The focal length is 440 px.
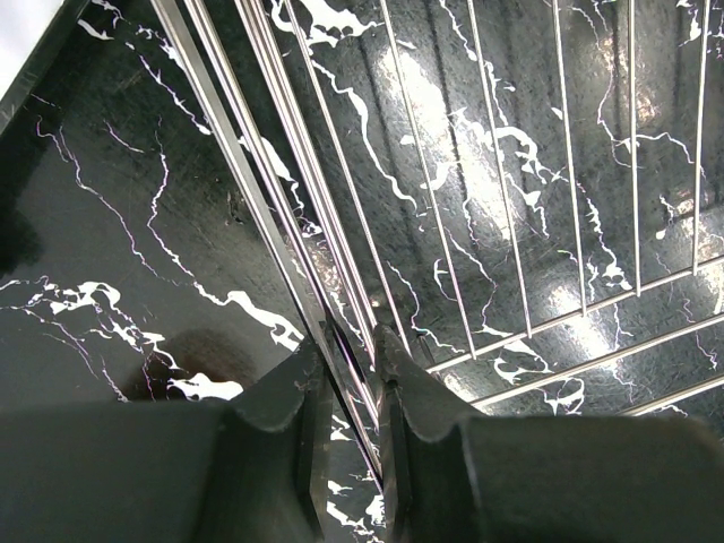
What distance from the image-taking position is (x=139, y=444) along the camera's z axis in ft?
0.105

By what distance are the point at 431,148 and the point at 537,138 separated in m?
0.051

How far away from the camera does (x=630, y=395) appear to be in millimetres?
287

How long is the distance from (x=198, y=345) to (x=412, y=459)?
179 mm

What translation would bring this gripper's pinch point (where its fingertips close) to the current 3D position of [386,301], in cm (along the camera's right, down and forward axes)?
(1.4, -0.6, 7.8)

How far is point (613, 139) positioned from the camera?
209 mm

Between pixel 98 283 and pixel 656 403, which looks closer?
pixel 98 283

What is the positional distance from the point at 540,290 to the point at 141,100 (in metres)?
0.210

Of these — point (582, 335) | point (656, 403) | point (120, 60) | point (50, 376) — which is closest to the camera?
point (120, 60)

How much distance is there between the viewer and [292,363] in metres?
0.104

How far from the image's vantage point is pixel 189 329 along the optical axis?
0.710 feet

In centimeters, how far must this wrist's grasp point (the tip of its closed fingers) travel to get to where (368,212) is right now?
7.4

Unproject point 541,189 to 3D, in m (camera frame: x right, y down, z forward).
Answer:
(0.087, -0.042, 0.214)

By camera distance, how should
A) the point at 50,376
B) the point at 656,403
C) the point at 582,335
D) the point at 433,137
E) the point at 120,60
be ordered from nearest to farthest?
1. the point at 120,60
2. the point at 433,137
3. the point at 50,376
4. the point at 582,335
5. the point at 656,403

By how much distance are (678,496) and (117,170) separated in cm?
20.3

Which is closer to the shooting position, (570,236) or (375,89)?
(375,89)

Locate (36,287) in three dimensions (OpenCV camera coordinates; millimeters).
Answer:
(-147, 5, 196)

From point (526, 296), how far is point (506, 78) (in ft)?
0.370

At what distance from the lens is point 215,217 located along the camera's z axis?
0.640 feet

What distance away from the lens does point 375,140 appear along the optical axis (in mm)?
192

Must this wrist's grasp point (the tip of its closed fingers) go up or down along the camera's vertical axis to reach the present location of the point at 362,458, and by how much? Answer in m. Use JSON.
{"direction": "down", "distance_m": 0.094}

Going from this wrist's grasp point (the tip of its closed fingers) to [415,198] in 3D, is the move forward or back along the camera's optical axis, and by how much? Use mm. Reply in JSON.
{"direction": "forward", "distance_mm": 57}

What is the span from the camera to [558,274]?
237 mm

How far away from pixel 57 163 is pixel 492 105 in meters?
0.183

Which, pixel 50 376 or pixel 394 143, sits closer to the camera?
pixel 394 143

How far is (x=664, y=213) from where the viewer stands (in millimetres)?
231

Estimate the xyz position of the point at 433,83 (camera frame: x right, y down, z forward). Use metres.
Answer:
(0.030, -0.081, 0.185)
